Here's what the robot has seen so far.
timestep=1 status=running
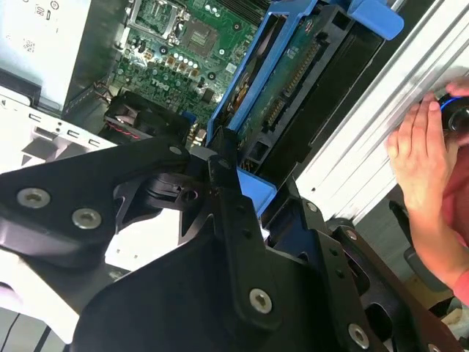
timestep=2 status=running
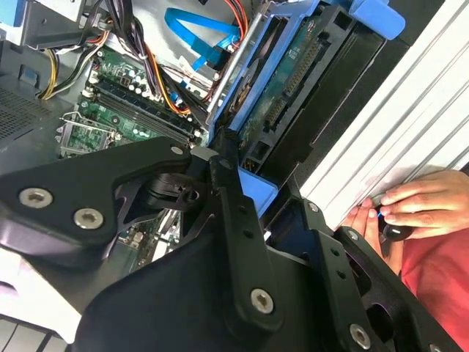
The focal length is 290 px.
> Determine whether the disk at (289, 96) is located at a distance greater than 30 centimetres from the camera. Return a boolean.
False
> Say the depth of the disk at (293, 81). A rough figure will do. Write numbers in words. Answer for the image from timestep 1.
Twelve centimetres.
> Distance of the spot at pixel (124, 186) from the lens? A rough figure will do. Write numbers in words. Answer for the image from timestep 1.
Nine centimetres.
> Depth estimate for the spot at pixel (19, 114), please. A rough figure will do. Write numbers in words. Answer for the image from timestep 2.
Thirty-three centimetres.
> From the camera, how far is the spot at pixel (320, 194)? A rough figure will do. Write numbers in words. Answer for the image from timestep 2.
Forty-seven centimetres.
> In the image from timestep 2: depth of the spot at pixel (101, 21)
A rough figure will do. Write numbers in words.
Thirty-one centimetres.
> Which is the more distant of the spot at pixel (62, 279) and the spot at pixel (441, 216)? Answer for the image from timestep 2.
The spot at pixel (441, 216).
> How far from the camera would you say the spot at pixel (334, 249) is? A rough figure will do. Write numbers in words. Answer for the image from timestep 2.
Ten centimetres.
